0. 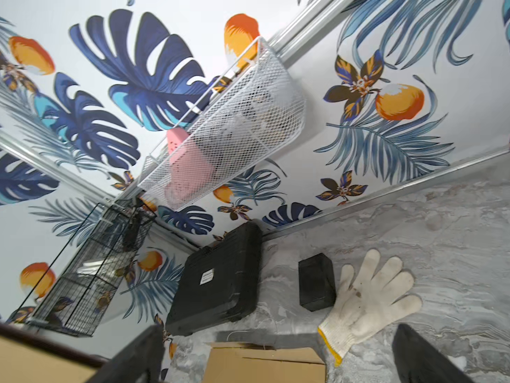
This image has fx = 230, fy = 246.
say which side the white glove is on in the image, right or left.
right

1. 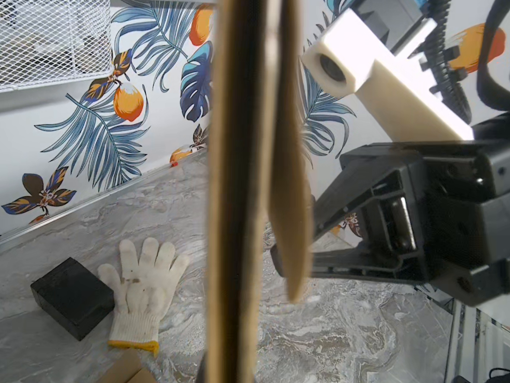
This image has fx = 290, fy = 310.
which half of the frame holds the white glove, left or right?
left

